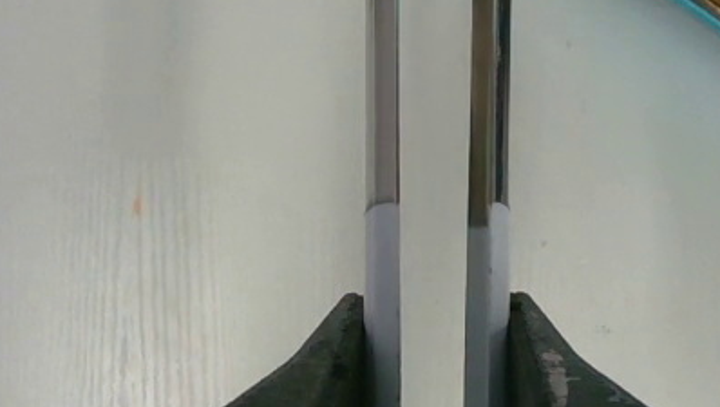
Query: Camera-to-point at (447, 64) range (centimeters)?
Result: 35.9
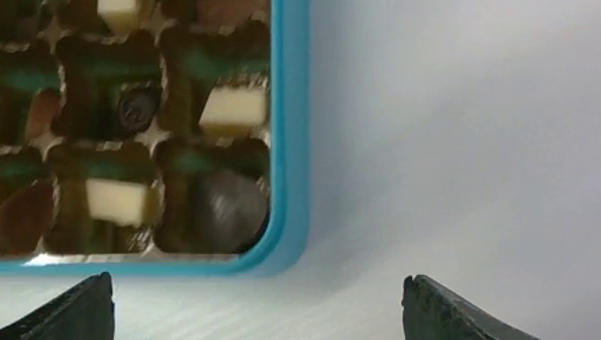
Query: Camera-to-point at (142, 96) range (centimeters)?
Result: 25.1
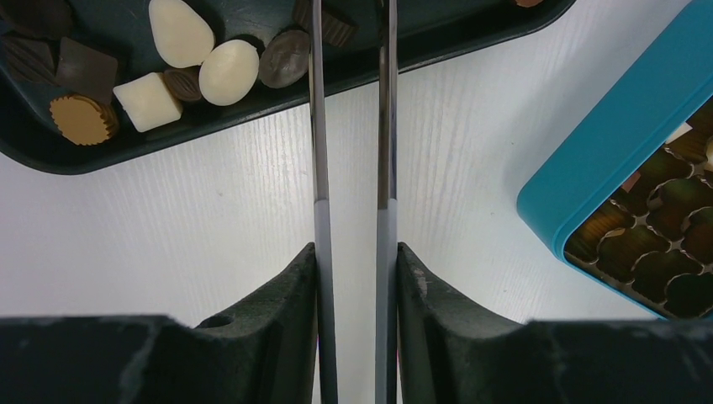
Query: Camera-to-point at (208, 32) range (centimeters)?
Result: 18.8
